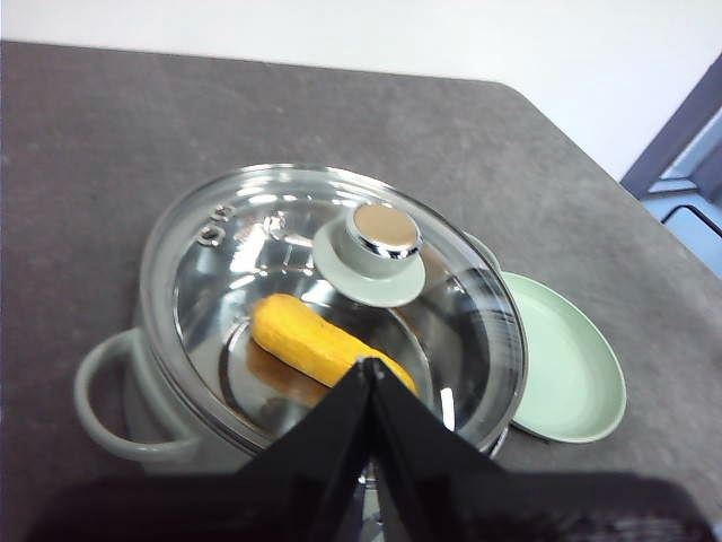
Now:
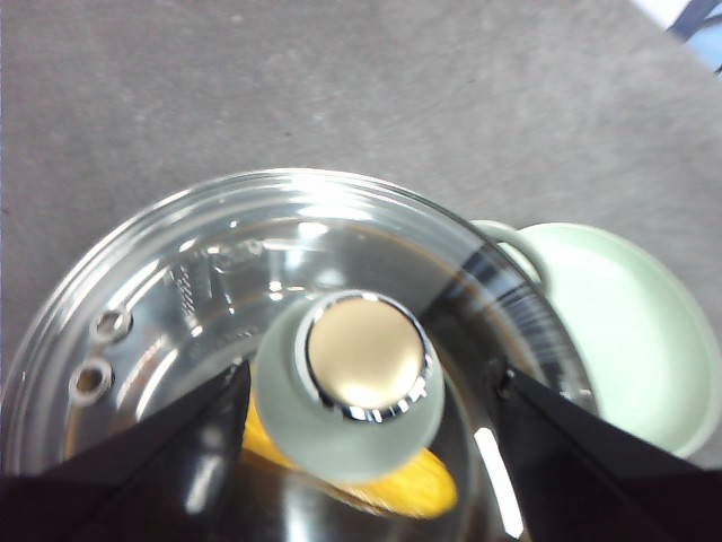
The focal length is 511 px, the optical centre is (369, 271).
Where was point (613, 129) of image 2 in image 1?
[556, 226]
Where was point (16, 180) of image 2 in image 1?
[106, 180]
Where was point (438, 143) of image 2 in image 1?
hidden
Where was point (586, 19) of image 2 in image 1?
[539, 154]
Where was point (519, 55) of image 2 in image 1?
[487, 168]
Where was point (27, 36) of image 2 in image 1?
[123, 93]
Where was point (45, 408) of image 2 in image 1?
[168, 261]
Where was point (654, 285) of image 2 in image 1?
[582, 328]
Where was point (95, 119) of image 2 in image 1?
[169, 153]
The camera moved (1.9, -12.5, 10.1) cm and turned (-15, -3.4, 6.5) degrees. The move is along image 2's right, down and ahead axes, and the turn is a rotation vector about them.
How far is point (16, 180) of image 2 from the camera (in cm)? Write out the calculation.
In image 1: (106, 180)
Lens distortion: small
Corrected for the turn = (106, 180) rotated by (15, 3.4, -6.5) degrees = (108, 69)
Shift in y = 69 − 180 = -111 px
Pixels from centre = 69 − 271 = -202 px
Depth = (focal length × move down − pixels from centre × move ahead) ÷ shift = (511 × (-12.5) − (-202) × 10.1) ÷ (-111) = (-6387.5 − (-2040.2)) ÷ (-111) = -4347.3 ÷ (-111) = 39.2 cm
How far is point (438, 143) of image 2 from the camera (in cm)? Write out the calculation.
In image 1: hidden, so can't triangulate
Estimated depth ≈ 50.8 cm
